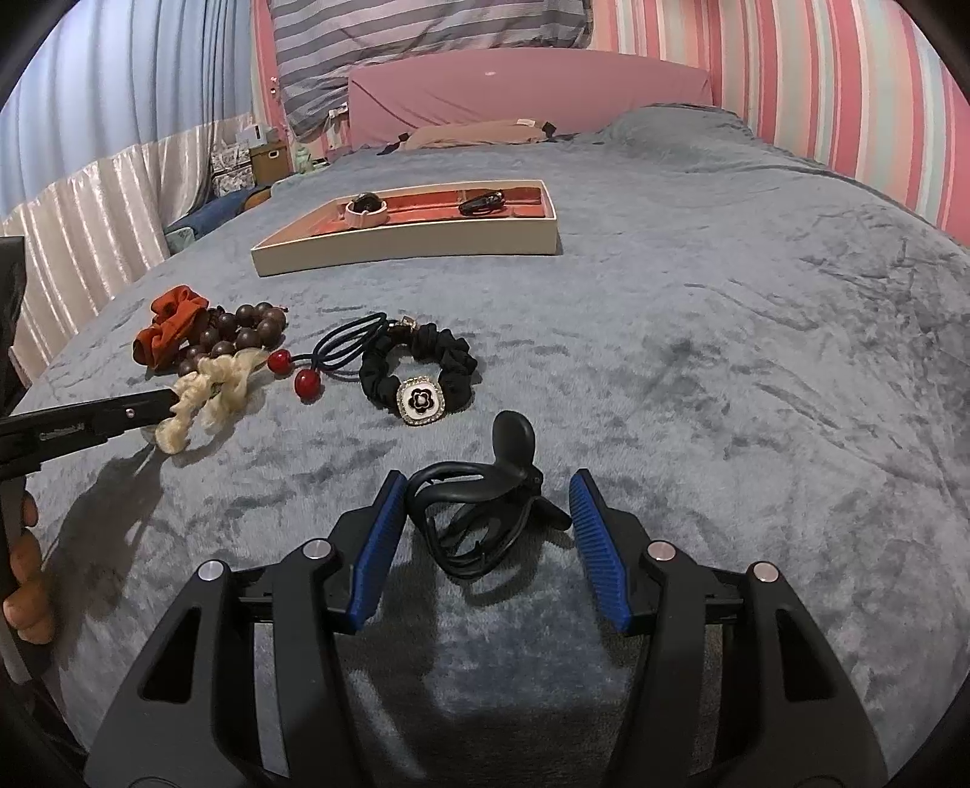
Between the grey plush bedspread at (742, 337) and the pink headboard at (570, 88), what's closest to the camera?
Answer: The grey plush bedspread, it seems.
Is the flower charm at (419, 395)'s width bigger than 4 centimetres? Reply YES or NO.
Answer: NO
Between the flower charm at (419, 395) and the pink headboard at (570, 88), how far is it?
Answer: I'd say 202.2 centimetres.
Of the flower charm at (419, 395) and the shallow white-rimmed box at (291, 247), which has the smaller depth?
Answer: the flower charm
